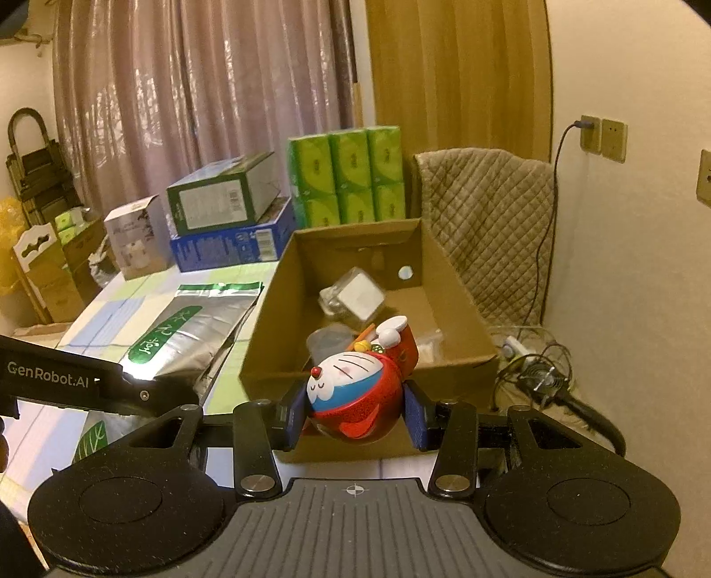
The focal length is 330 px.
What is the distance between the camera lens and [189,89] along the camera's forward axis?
127.1 cm

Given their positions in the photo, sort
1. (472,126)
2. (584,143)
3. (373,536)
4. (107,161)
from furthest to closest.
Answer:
(107,161)
(472,126)
(584,143)
(373,536)

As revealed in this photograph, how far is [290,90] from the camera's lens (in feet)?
4.425

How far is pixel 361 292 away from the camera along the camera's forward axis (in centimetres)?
50.2

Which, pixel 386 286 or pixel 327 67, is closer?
pixel 386 286

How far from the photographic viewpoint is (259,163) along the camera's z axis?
0.719 meters

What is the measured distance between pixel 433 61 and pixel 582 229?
0.570 meters

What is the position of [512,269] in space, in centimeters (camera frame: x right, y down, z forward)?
(45.6, -11.1, 87.7)

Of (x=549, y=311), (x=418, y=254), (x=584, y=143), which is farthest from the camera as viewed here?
(x=549, y=311)

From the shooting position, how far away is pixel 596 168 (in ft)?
1.936

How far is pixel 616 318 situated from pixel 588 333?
0.416 ft

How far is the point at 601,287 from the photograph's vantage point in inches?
25.54

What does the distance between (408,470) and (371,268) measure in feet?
1.152

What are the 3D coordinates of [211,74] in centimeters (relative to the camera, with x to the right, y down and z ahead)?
(-71.7, -118.0, 126.7)

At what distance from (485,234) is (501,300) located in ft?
0.692

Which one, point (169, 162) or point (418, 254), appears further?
point (169, 162)

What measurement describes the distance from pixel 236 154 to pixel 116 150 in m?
0.788

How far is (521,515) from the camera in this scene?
0.045 m

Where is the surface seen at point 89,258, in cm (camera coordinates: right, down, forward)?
(-114.6, -21.8, 110.4)

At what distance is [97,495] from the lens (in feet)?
0.137

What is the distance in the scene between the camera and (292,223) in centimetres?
82.5

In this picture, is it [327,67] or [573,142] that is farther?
[327,67]

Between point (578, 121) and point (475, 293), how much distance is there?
562 millimetres
